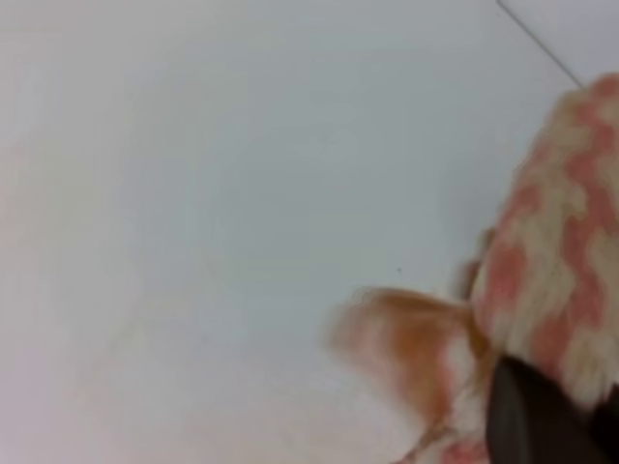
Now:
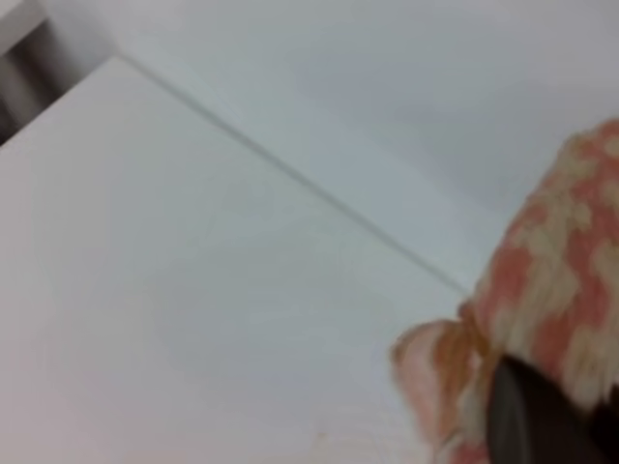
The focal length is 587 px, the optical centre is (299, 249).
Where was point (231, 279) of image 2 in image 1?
[328, 95]
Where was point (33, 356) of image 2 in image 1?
[80, 138]
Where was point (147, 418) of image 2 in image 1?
[198, 239]
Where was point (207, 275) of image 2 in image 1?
[299, 83]
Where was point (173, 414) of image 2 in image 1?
[229, 241]
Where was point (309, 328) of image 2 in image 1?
[414, 176]
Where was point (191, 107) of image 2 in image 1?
out of view
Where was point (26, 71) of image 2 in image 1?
out of view
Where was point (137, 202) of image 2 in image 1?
out of view
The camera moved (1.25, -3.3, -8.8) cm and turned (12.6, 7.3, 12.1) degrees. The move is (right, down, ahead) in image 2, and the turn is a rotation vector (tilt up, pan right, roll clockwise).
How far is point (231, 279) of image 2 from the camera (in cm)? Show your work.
In image 1: (328, 95)
Lens distortion: small
With the camera's turn undone = (328, 95) rotated by (-12.6, -7.3, -12.1) degrees = (235, 232)
Shift in y = 232 - 279 = -47 px
Pixels from centre = 232 - 249 = -17 px
Depth = (focal length · move down - pixels from centre · move ahead) / shift = (587 · (-3.3) - (-17) · (-8.8)) / (-47) = (-1937.1 - 149.6) / (-47) = -2086.7 / (-47) = 44.4 cm
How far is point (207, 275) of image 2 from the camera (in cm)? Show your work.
In image 1: (299, 83)
Lens distortion: small
With the camera's turn undone = (299, 83) rotated by (-12.6, -7.3, -12.1) degrees = (205, 226)
Shift in y = 226 - 275 = -49 px
Pixels from centre = 226 - 249 = -23 px
Depth = (focal length · move down - pixels from centre · move ahead) / shift = (587 · (-3.3) - (-23) · (-8.8)) / (-49) = (-1937.1 - 202.4) / (-49) = -2139.5 / (-49) = 43.7 cm
